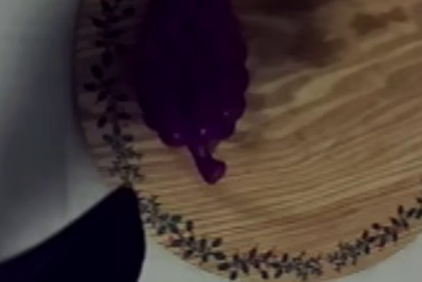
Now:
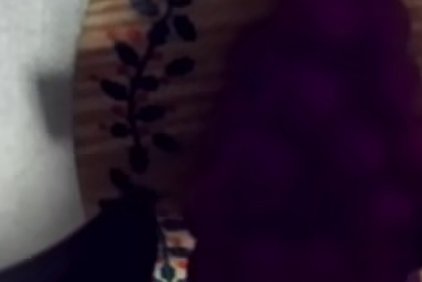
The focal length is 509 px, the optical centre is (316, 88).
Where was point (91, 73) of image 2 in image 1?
[89, 15]
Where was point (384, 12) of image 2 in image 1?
out of view
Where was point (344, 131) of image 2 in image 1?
[197, 12]
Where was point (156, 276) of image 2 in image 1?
[110, 133]
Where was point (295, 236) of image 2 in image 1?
[180, 53]
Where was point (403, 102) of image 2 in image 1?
[220, 4]
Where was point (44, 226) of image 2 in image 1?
[45, 114]
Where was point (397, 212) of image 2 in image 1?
[220, 42]
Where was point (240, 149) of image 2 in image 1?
[158, 22]
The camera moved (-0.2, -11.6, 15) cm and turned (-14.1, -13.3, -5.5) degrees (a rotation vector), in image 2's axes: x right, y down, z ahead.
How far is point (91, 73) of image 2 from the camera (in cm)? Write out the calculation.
Same point in image 1: (89, 15)
Lens distortion: too large to triangulate
Estimated depth ≈ 12.6 cm
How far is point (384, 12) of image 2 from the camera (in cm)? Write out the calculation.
Same point in image 1: out of view, so can't triangulate
Estimated depth ≈ 10.7 cm
